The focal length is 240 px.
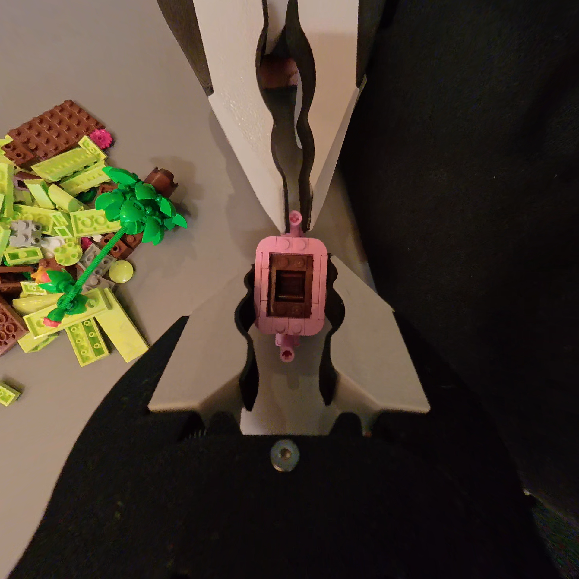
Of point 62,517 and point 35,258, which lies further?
point 35,258

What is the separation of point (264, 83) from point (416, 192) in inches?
4.44

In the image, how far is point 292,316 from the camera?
0.403 feet

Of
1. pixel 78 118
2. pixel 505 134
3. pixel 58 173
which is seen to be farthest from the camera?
pixel 78 118

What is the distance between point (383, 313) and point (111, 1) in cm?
31.1

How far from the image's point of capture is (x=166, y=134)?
18.1 cm

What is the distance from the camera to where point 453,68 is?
118 millimetres

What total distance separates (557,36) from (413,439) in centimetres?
15.3

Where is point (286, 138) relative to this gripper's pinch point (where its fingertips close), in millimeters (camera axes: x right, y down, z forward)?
(-2, -101, 32)

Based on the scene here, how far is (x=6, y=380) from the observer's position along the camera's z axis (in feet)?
0.511

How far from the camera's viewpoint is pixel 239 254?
0.173m

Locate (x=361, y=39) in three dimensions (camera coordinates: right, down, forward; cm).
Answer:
(2.9, -10.0, 9.8)

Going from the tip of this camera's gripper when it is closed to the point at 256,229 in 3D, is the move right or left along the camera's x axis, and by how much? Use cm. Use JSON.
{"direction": "left", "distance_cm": 2.4}

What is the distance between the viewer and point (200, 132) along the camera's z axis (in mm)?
183

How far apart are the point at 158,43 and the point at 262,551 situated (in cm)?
29.5

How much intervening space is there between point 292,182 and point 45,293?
0.588 feet

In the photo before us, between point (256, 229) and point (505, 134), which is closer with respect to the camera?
point (505, 134)

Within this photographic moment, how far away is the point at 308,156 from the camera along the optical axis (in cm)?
11.6

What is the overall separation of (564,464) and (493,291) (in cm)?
6.6

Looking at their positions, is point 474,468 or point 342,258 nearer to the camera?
point 474,468

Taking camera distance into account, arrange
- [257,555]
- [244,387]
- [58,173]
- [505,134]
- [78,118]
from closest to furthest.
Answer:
[257,555] → [244,387] → [505,134] → [58,173] → [78,118]

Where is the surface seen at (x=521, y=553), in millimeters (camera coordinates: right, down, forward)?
(39, 45, 41)

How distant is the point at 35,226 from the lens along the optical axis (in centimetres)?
15.0

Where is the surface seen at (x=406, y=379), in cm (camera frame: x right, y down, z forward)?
(3.4, 2.6, 7.0)

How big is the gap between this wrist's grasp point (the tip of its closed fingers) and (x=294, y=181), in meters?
0.072

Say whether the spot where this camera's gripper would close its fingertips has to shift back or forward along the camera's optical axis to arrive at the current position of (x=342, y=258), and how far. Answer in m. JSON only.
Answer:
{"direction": "forward", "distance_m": 0.023}

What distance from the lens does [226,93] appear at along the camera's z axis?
96mm
